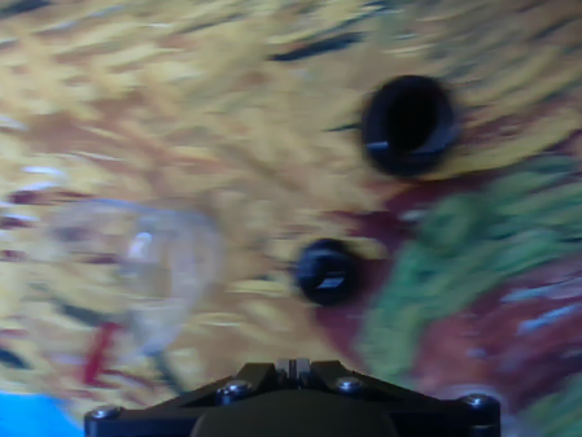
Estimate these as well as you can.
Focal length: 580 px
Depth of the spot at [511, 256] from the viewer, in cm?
39 centimetres
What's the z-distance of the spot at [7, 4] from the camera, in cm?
40 centimetres
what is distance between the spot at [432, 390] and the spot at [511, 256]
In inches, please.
4 inches
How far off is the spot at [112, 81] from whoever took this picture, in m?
0.40 metres
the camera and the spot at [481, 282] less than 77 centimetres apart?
yes
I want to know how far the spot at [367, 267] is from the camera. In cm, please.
39 centimetres
